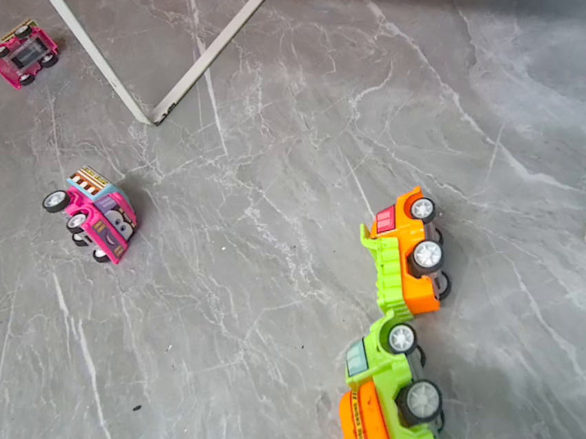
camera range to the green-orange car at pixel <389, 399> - 16 cm
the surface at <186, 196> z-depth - 29 cm
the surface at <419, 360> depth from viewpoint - 18 cm
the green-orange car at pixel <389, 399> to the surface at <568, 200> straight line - 12 cm
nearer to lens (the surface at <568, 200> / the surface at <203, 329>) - the surface at <568, 200>
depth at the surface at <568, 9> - 26 cm
